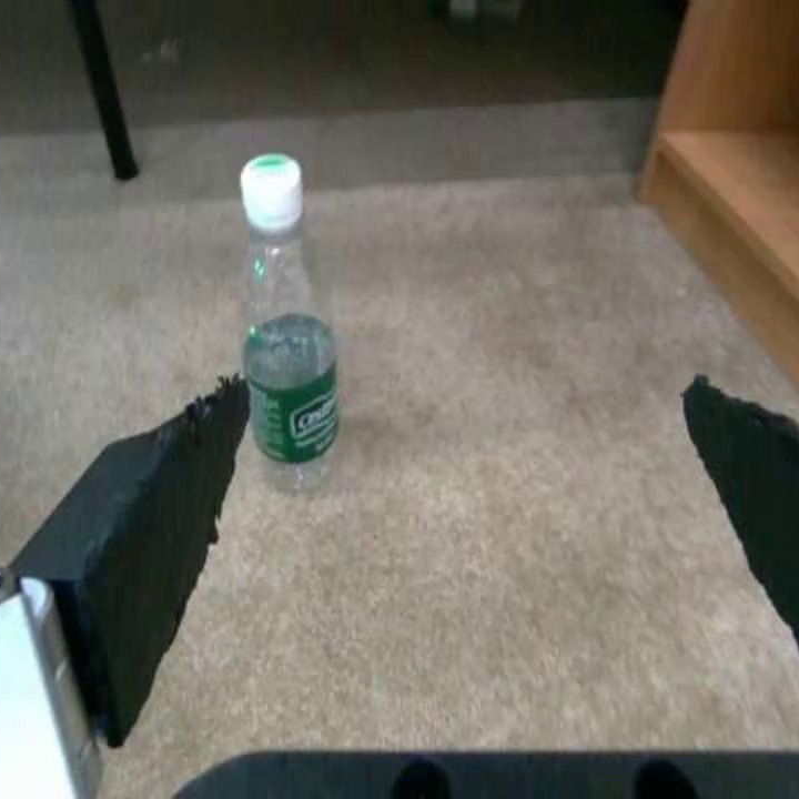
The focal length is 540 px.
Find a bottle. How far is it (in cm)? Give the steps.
Pixel: (289, 351)
Endpoints: (246, 324), (329, 322)
Apparent span = sqrt((329 - 246)^2 + (324 - 322)^2) = 83 px
Real span: about 5.1 cm
Depth = focal length * real span / apparent span = 540 * 5.1 / 83 = 33.2 cm
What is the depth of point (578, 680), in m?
0.338
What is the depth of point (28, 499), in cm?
38.4
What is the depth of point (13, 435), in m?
0.415
